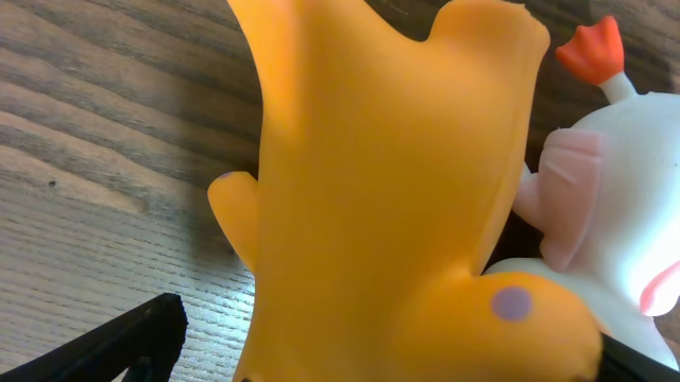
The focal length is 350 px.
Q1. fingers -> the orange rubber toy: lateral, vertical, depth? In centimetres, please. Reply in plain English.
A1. Relative to the jaws and in their own frame, the orange rubber toy is 2.0 cm to the right, 5.9 cm up and 0.2 cm back.

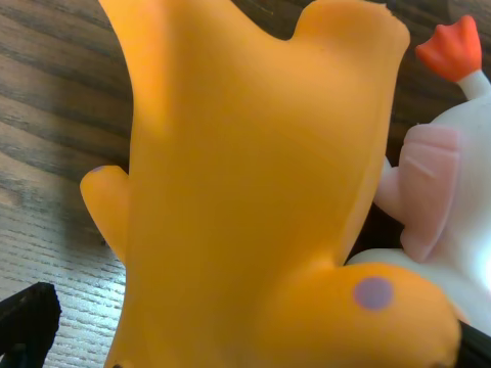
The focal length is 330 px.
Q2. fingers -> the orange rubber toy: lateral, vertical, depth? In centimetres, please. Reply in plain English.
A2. Relative to the jaws and in their own frame, the orange rubber toy is 0.5 cm to the right, 3.3 cm up and 0.9 cm back.

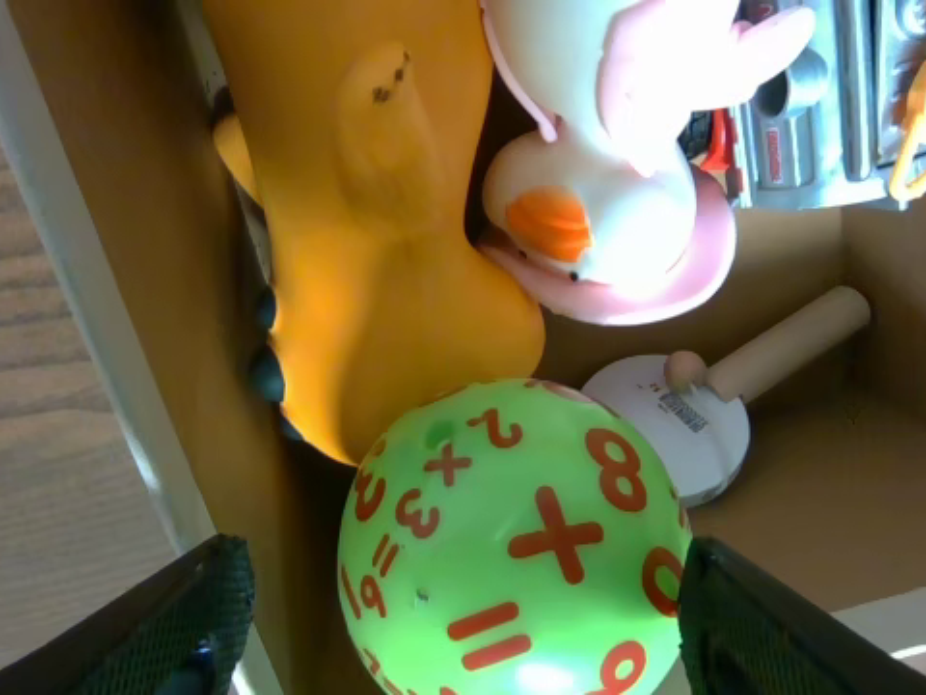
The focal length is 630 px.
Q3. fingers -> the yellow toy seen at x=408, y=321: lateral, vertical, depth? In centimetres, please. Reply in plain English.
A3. Relative to the jaws and in their own frame, the yellow toy seen at x=408, y=321 is 0.9 cm to the left, 1.9 cm up and 5.0 cm forward.

